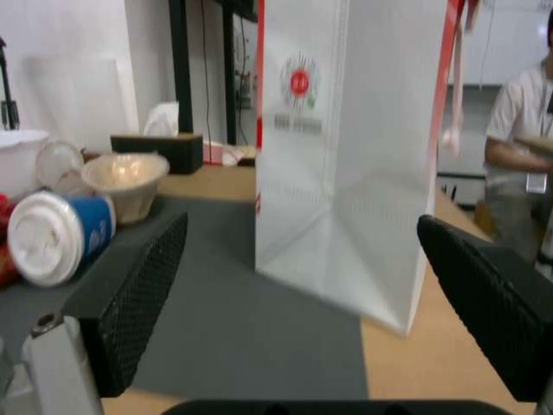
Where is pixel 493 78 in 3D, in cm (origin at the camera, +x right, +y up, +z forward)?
(165.6, 75.0, 207.7)

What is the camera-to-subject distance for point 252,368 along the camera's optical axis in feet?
0.798

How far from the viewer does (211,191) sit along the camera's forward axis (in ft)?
2.061

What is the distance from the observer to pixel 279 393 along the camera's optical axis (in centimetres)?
22.3

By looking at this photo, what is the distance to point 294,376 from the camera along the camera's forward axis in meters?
0.234

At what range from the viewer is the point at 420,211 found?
243 mm

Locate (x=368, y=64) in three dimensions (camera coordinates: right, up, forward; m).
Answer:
(0.083, 0.097, 0.247)

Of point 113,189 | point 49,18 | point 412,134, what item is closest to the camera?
point 412,134

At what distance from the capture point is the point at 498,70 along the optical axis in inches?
81.10

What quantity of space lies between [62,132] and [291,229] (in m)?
0.895

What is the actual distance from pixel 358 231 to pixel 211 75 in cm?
110.5

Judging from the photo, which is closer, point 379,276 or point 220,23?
point 379,276

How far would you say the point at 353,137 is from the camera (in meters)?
0.266

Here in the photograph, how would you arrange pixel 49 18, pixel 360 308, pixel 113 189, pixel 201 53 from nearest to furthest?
1. pixel 360 308
2. pixel 113 189
3. pixel 49 18
4. pixel 201 53

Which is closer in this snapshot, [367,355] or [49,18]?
[367,355]

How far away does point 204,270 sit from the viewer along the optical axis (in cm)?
37.0

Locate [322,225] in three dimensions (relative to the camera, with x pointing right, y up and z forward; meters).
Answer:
(0.050, -0.013, 0.300)

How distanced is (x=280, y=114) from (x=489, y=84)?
8.225 feet

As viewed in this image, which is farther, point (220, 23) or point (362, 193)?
point (220, 23)

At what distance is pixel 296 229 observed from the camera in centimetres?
31.6

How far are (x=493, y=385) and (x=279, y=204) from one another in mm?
229

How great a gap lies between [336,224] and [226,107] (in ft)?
3.887

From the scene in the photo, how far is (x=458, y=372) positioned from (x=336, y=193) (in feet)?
0.515
